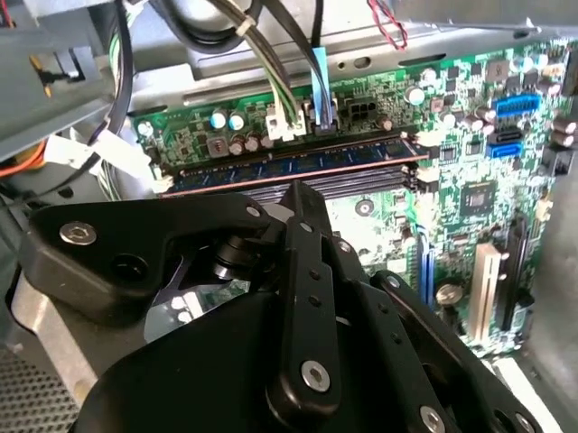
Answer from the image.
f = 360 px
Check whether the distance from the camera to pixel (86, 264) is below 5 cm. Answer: No.
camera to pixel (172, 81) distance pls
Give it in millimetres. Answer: 194 mm.
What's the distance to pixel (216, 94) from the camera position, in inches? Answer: 7.9 in.
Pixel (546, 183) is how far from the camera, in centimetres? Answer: 22.3 cm.
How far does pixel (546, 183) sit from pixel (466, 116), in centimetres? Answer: 7.6 cm.
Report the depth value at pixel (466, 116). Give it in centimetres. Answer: 20.0 cm.
